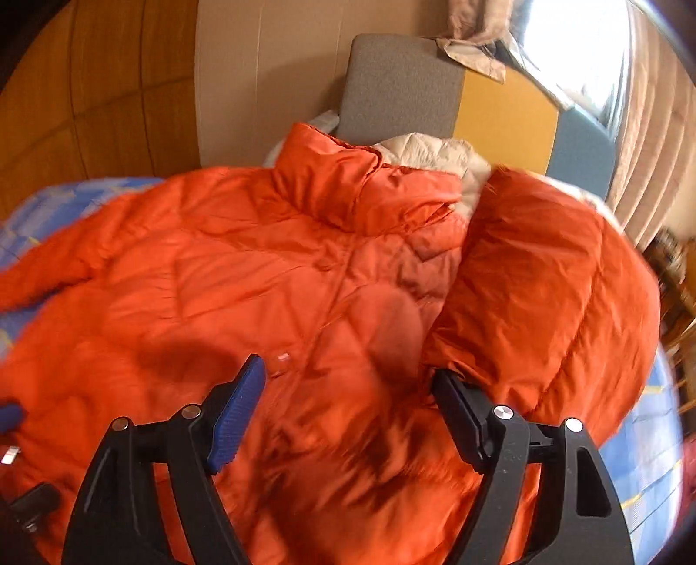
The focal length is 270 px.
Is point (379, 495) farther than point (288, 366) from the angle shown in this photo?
No

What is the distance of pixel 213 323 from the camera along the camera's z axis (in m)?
0.161

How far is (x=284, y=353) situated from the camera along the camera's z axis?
165mm

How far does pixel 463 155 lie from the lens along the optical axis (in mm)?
681

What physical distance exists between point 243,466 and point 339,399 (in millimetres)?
69

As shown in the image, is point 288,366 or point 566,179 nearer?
point 288,366

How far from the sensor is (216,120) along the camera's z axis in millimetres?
1168

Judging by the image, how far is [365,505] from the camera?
0.330 feet

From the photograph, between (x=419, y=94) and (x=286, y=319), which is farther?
(x=419, y=94)

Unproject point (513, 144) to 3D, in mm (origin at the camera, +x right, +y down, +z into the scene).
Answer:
(581, -512, 715)

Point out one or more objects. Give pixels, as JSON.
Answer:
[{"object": "window-side sleeve", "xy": [544, 287]}]

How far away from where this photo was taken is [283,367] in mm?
158

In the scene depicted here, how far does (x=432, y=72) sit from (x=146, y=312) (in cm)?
99.0

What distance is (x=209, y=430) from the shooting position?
61mm

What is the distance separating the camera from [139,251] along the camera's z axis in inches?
7.64

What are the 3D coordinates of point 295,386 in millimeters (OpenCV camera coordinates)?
(-32, 57, 152)

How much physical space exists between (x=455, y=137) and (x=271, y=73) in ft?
3.058

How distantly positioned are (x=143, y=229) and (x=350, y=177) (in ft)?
0.740
